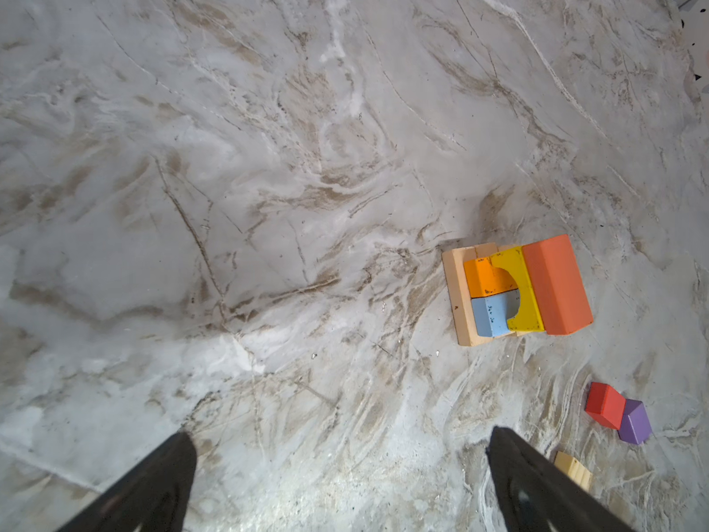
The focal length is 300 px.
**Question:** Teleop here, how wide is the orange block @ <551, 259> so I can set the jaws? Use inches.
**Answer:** Somewhere near 1.3in.

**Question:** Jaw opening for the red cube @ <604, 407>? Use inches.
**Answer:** It's about 1.4in across.

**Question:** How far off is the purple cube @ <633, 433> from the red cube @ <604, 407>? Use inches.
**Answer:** approx 2.0in

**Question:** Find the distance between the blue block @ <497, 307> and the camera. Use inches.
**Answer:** It's about 9.1in away.

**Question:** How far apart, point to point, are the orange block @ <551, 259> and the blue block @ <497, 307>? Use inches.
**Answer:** Somewhere around 2.0in.

